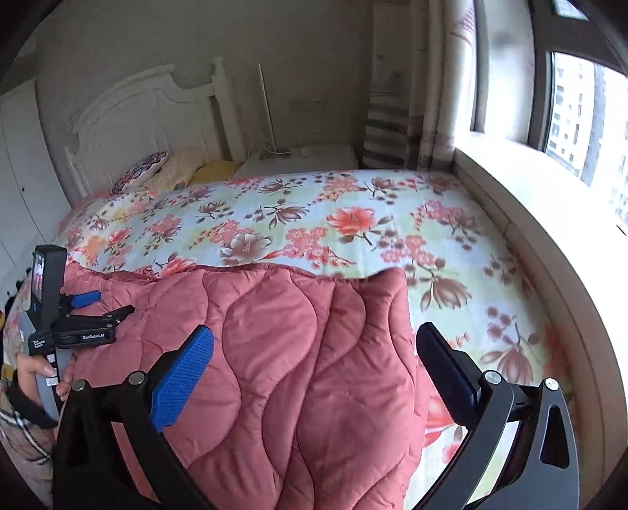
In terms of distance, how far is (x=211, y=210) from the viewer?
0.441m

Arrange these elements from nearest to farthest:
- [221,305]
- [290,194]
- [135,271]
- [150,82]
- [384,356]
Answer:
[384,356], [221,305], [135,271], [290,194], [150,82]

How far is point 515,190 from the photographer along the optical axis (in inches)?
11.30

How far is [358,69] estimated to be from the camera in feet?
2.738

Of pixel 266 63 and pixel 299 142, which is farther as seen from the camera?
pixel 299 142

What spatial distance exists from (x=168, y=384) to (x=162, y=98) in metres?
1.419

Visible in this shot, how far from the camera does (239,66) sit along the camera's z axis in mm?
826

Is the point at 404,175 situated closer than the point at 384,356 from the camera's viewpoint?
No

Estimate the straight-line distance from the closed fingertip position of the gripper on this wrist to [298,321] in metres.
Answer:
0.069

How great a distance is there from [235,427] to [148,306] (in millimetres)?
168

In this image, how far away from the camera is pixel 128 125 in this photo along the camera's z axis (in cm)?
93.8

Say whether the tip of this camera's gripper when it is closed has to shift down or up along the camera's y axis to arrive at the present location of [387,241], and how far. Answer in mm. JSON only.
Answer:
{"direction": "up", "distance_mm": 61}

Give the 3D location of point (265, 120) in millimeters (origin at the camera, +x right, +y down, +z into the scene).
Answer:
(-246, -674, 1026)

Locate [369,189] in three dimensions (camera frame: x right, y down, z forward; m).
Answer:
(0.101, -0.132, 0.436)

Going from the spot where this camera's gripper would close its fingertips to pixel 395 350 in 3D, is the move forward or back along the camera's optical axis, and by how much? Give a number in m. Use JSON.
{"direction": "forward", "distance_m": 0.029}

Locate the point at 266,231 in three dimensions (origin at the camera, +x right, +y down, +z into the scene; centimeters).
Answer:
(-7.6, -4.3, 37.0)

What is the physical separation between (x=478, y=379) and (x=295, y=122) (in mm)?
1208

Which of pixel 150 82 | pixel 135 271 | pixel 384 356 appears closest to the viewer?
pixel 384 356

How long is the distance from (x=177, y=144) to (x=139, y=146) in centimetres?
29.2

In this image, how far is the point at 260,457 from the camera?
0.370 feet

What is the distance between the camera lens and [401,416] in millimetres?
125

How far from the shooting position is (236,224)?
39.3 centimetres

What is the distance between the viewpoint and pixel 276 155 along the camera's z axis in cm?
105.2

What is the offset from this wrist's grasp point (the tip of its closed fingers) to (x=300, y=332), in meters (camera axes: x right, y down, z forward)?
(-0.014, 0.022, 0.057)

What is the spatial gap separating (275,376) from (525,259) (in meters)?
0.366

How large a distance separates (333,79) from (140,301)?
1120mm
